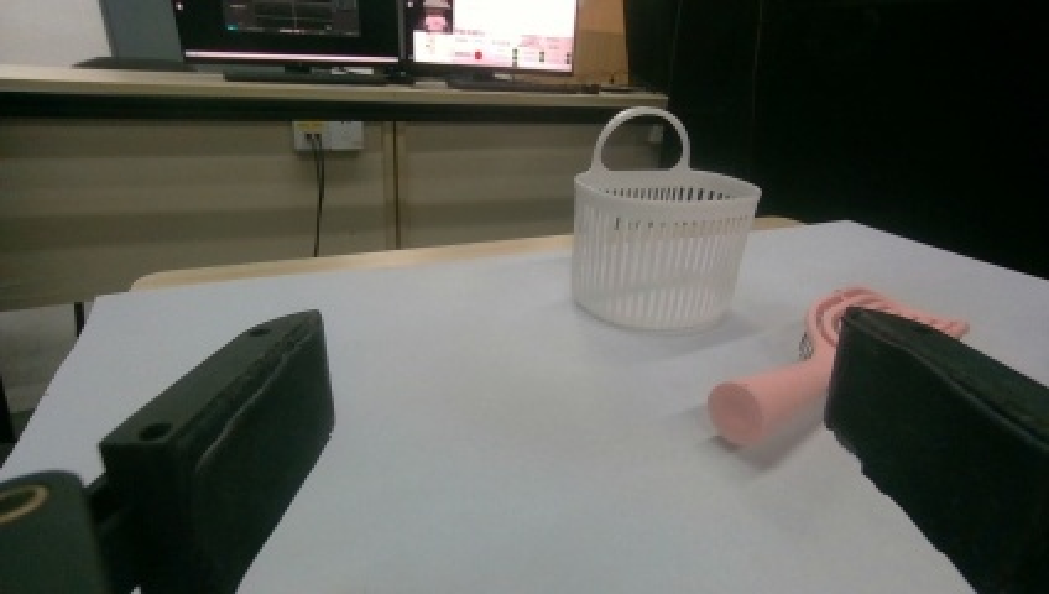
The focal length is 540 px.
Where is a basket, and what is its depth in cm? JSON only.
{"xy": [664, 219], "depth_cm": 33.3}
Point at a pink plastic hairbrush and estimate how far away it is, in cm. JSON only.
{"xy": [753, 402], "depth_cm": 24.5}
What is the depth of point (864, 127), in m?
1.163
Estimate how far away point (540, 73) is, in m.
1.879
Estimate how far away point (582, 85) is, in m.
1.859
